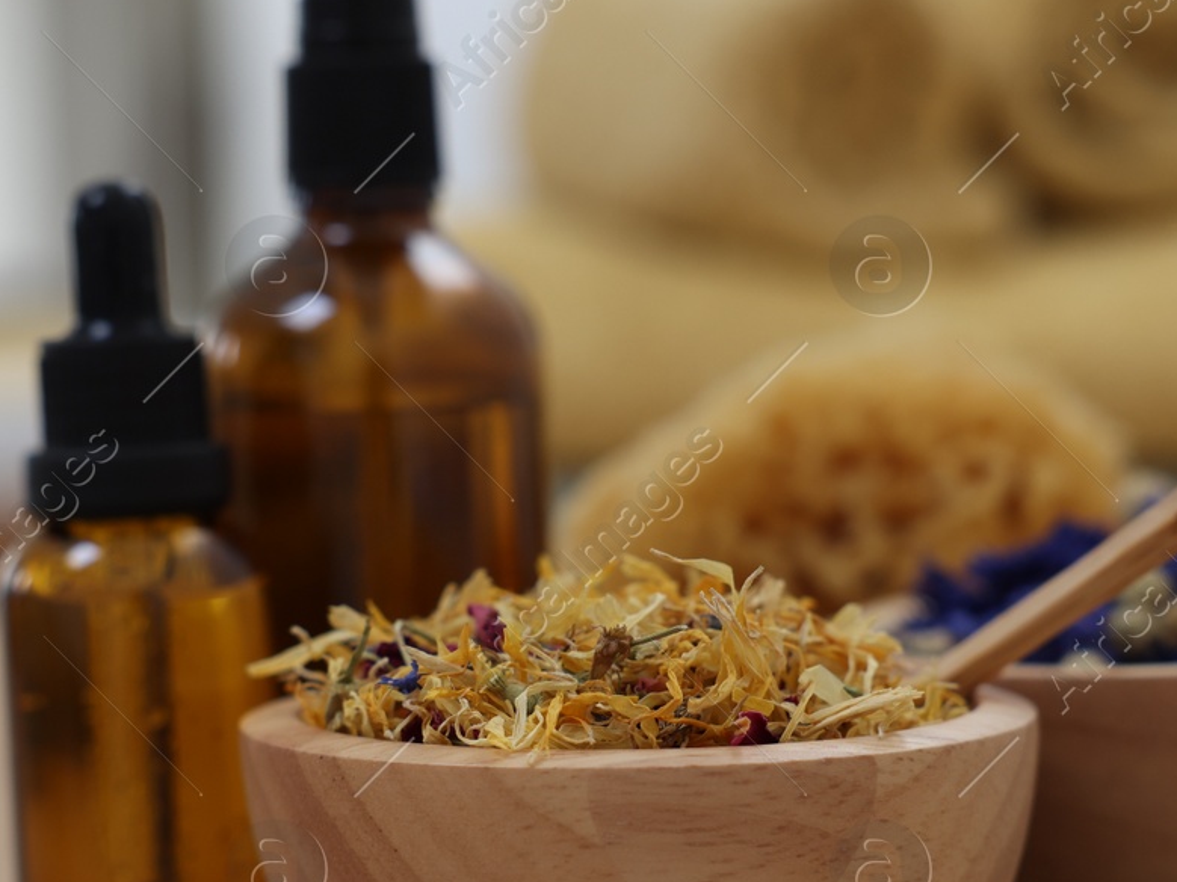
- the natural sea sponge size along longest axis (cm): 9
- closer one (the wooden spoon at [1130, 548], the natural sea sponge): wooden spoon
